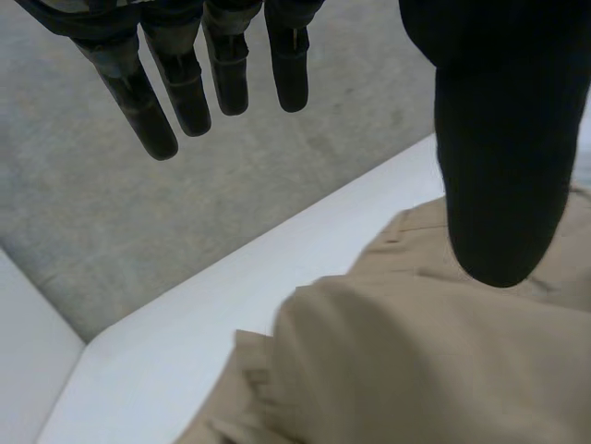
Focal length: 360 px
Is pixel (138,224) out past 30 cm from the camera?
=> Yep
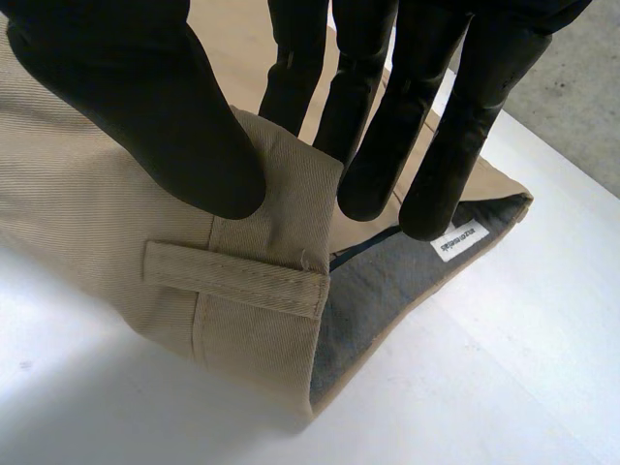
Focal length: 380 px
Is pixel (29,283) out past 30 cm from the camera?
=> Nope
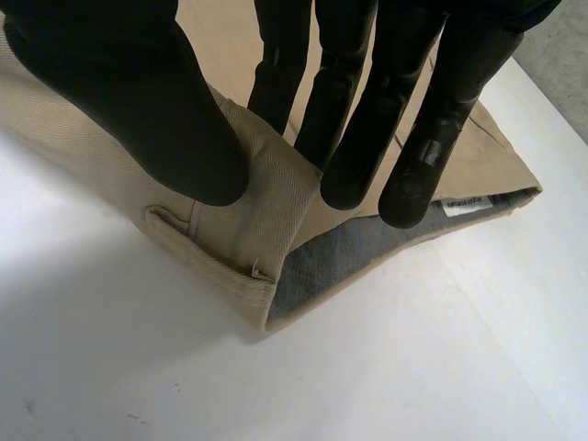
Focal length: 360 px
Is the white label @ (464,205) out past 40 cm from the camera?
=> Nope
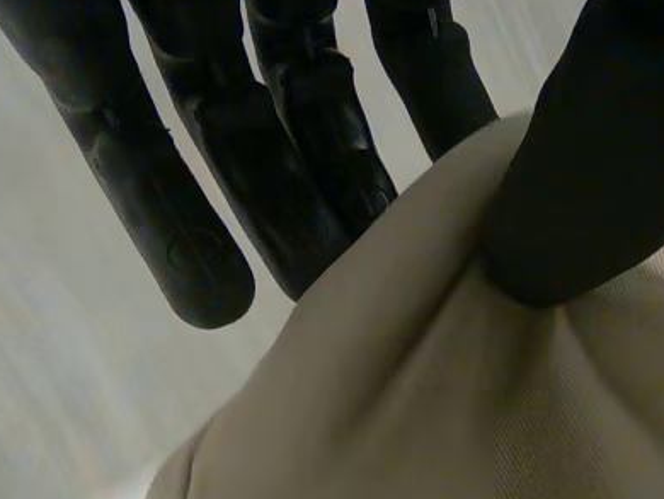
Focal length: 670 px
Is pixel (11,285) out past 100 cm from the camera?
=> Nope
